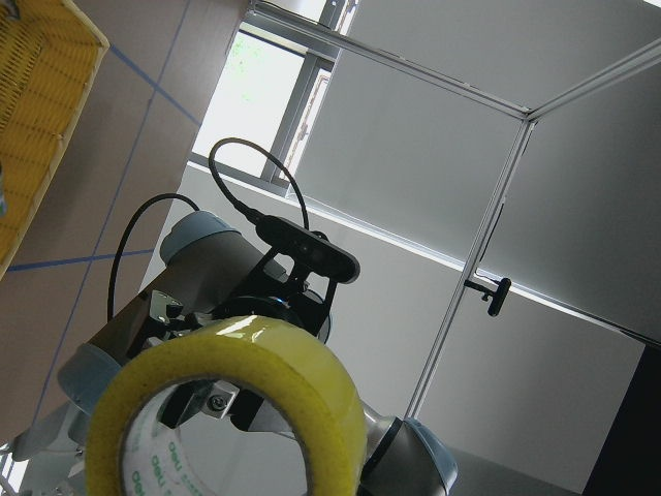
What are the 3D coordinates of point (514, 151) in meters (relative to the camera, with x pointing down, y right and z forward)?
(-0.297, 0.555, 1.445)

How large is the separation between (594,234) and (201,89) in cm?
223.7

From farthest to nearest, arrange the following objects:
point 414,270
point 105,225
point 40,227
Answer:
point 414,270, point 105,225, point 40,227

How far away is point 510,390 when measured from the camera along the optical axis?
2.596 m

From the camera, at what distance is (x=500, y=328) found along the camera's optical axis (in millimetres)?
2563

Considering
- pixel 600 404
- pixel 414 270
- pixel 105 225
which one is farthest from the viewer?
pixel 600 404

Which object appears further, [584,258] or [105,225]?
[584,258]

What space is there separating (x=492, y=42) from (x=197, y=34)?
1.887 metres

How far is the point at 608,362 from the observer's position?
2605 millimetres

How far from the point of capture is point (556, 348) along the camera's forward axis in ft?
8.490

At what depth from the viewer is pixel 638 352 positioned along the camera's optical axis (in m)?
2.605

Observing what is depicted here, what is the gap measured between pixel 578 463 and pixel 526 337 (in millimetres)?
787

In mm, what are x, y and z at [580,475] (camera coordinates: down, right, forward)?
(1254, 1390, 2651)

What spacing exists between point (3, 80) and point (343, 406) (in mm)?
628

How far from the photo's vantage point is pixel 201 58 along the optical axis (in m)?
1.195

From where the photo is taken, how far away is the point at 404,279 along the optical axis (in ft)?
8.069

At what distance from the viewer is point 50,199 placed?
31.12 inches

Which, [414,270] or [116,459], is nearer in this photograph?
[116,459]

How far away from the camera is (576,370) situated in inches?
102.46

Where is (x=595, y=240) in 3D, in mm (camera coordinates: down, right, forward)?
(-53, 1440, 2604)

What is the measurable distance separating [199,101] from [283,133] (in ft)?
4.613

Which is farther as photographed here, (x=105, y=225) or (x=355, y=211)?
(x=355, y=211)

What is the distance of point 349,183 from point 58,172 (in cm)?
182.5
